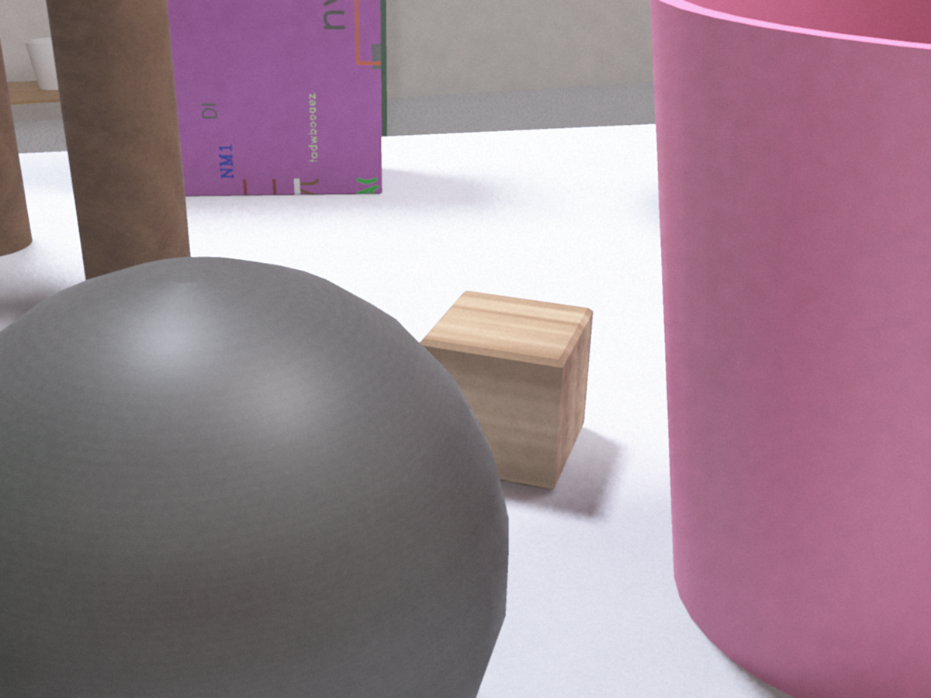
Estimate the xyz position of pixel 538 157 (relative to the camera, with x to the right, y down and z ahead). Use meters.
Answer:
(0.029, -0.074, 0.406)

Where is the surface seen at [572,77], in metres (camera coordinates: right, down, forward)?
(0.374, -0.954, 3.669)

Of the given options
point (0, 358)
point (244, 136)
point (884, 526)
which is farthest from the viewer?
point (244, 136)

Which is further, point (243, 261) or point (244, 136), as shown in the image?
point (244, 136)

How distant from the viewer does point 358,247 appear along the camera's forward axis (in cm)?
30.9

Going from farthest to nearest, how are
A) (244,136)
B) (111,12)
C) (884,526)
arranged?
(244,136) → (111,12) → (884,526)

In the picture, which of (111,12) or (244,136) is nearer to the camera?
(111,12)

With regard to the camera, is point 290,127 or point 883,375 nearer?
point 883,375

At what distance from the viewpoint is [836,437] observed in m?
0.122

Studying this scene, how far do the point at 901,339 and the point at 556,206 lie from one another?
0.796ft

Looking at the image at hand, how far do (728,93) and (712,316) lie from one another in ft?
0.094

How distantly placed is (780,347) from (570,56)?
367.1 cm

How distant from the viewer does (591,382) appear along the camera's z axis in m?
0.233

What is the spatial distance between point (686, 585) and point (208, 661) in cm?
9.3

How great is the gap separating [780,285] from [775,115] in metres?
0.020

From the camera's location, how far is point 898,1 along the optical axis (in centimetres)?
16.6

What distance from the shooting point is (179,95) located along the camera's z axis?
1.100 ft

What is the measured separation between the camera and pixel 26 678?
0.086 m

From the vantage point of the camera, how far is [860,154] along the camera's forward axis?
0.105 meters

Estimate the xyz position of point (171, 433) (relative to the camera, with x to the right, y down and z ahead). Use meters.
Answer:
(-0.025, 0.007, 0.089)

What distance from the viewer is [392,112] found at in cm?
325.6

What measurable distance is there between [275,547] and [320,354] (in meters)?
0.020

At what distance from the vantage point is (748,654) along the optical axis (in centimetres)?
14.9
